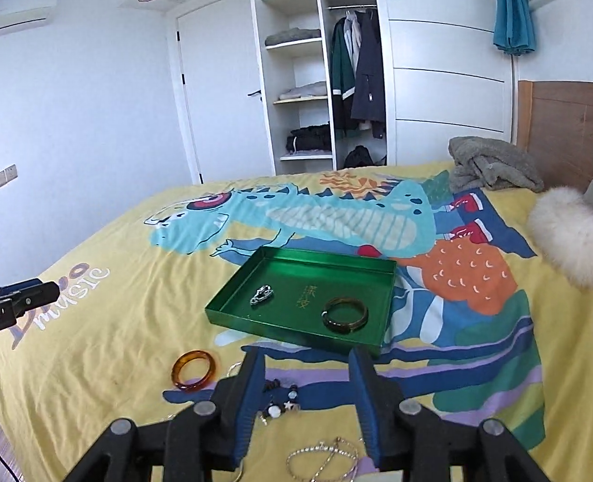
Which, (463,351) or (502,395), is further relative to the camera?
(463,351)

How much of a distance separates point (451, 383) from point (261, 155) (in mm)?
2316

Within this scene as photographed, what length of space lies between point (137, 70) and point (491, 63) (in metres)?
2.524

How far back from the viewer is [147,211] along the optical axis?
1.175 metres

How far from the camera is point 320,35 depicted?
54.20 inches

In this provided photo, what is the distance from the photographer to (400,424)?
0.065m

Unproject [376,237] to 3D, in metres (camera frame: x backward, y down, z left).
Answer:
(-0.663, -0.011, -0.189)

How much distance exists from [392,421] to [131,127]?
252.4 cm

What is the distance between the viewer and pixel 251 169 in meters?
2.467

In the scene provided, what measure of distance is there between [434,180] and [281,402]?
0.955 m

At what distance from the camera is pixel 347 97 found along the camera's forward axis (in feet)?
4.983

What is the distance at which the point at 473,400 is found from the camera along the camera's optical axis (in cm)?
26.7

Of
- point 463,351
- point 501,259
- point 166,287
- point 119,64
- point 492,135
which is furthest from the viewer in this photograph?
point 119,64

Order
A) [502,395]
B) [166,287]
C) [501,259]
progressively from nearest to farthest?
[502,395]
[501,259]
[166,287]

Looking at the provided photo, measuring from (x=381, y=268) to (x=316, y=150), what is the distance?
4.634 feet

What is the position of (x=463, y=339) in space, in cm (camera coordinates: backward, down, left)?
(-35.2, 13.8, -24.7)

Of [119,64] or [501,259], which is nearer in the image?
[501,259]

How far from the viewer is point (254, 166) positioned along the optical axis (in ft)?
8.019

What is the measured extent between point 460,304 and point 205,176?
2642mm

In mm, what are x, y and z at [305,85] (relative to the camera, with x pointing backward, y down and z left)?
(-1822, -1107, -54)

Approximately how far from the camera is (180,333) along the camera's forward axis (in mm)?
466

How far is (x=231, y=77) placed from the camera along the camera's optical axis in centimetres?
210.6
